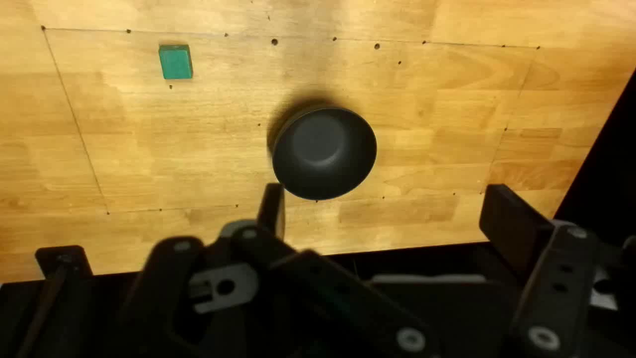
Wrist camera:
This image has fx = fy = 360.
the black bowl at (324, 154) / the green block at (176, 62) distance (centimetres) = 23
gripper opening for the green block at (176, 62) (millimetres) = 36
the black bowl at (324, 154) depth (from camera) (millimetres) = 536
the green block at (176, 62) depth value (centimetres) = 43
